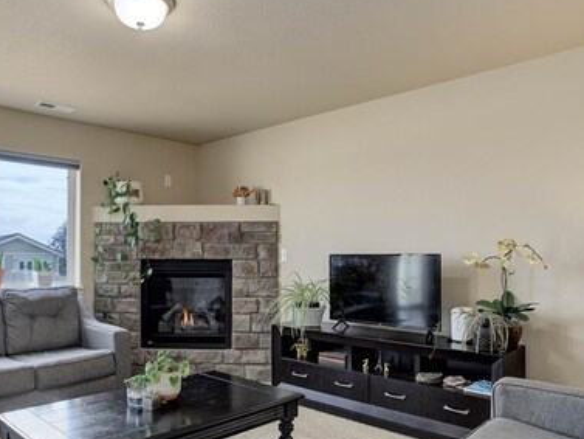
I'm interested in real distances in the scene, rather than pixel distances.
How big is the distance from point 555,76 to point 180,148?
366cm

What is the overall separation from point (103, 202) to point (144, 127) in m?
0.85

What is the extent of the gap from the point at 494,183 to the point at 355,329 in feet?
4.75

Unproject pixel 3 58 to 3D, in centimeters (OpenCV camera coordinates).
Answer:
(-182, -101, 306)

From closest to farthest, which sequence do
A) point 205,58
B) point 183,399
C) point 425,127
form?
point 183,399 < point 205,58 < point 425,127

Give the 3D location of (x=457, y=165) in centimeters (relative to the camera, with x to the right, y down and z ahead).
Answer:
(119, -38, 368)

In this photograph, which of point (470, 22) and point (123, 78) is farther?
point (123, 78)

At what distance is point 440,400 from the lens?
3.09 meters

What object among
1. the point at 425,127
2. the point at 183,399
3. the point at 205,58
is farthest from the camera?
the point at 425,127

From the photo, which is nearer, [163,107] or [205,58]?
[205,58]

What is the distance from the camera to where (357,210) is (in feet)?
13.8

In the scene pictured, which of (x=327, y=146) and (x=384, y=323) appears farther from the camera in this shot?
(x=327, y=146)

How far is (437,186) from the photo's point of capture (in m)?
3.76

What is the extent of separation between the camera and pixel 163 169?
17.4 feet

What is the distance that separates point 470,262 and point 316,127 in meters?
1.94

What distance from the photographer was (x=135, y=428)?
200 cm

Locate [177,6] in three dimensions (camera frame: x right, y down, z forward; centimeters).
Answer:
(-58, -106, 252)

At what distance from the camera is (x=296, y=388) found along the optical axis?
383 cm

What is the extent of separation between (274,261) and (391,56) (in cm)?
211

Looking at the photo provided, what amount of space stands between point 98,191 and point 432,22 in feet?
10.9

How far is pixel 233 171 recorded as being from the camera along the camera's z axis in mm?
5261

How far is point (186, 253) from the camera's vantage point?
179 inches

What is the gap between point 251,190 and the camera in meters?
4.93
